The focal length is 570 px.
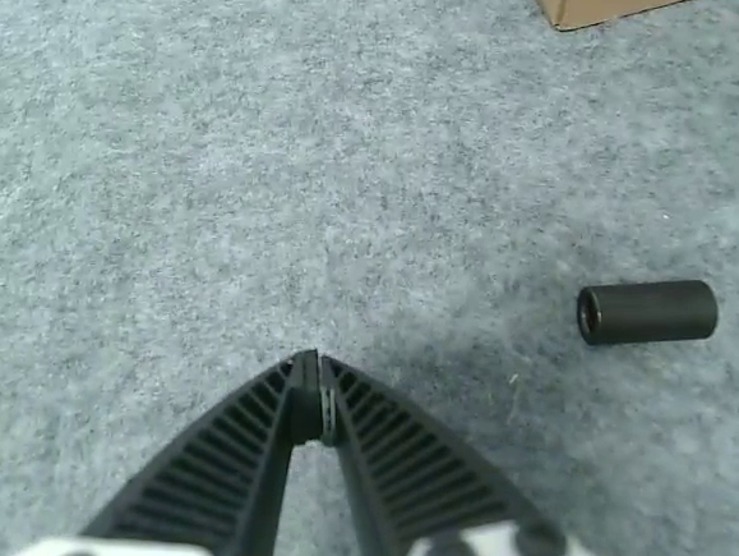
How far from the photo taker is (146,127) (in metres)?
0.238

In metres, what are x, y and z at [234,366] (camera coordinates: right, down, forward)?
(-0.044, 0.029, 0.188)

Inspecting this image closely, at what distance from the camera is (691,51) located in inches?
9.27

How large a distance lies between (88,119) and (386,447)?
21.2 centimetres

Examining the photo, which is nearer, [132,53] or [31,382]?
[31,382]

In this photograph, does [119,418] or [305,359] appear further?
[119,418]

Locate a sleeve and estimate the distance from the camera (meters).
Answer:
(649, 312), 0.170 meters

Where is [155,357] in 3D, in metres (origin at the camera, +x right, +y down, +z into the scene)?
(-0.072, 0.026, 0.192)

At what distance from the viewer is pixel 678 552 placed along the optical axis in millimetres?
156

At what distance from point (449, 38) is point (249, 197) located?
0.113 metres

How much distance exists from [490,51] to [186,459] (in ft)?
0.699

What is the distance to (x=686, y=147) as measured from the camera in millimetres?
214

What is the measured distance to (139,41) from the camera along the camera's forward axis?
0.863 ft

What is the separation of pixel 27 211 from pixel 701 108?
0.263 m

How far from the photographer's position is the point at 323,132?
0.757 feet

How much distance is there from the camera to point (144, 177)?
8.92 inches

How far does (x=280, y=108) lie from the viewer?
0.238 metres

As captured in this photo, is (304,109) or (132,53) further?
(132,53)
